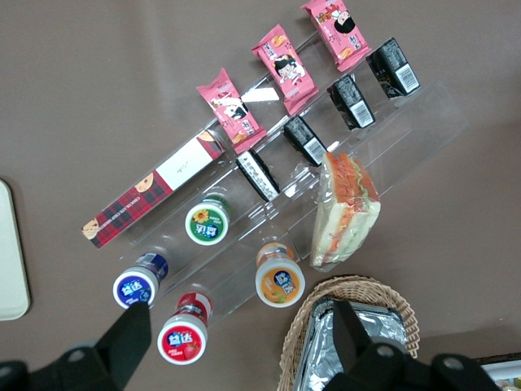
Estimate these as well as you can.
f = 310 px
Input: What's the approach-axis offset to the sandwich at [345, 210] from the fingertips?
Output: The sandwich at [345, 210] is 16.8 centimetres ahead.
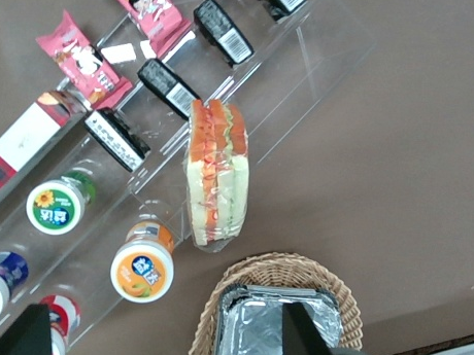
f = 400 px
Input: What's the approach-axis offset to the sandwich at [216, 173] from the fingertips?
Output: The sandwich at [216, 173] is 16.6 centimetres ahead.
